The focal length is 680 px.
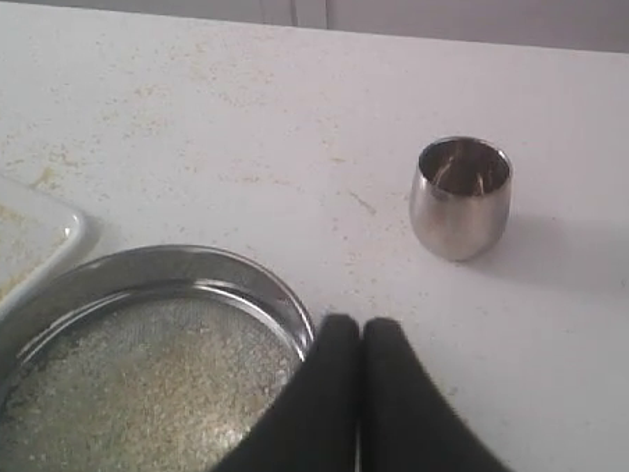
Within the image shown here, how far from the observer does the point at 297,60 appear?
0.715 metres

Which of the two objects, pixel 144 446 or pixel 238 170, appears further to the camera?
pixel 238 170

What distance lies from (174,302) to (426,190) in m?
0.195

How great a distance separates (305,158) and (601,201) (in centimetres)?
25.5

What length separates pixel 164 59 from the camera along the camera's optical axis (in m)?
0.728

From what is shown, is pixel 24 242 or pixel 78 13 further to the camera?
pixel 78 13

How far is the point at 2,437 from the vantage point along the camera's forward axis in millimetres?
427

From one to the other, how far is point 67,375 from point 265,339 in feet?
0.412

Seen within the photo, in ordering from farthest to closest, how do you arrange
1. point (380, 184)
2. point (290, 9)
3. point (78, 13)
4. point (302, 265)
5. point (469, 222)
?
1. point (290, 9)
2. point (78, 13)
3. point (380, 184)
4. point (302, 265)
5. point (469, 222)

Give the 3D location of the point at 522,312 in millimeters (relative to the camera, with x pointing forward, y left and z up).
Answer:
(488, -149, -55)

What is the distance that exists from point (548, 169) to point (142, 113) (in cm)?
38.2

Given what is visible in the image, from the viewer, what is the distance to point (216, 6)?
116.0 centimetres

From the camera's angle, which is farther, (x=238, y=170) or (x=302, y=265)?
(x=238, y=170)

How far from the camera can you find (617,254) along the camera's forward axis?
51.7cm

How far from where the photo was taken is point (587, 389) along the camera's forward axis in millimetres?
444

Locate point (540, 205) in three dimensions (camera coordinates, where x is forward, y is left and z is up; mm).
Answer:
(556, -187, 25)

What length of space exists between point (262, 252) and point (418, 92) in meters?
0.249

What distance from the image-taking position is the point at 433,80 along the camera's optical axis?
68.1 cm

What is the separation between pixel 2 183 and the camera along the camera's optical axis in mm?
588

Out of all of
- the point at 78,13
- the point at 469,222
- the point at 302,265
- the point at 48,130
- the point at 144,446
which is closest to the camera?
the point at 144,446

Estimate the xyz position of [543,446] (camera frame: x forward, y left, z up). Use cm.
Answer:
(42.0, -13.9, -12.7)

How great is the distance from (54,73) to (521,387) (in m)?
0.553

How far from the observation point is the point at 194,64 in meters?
0.717
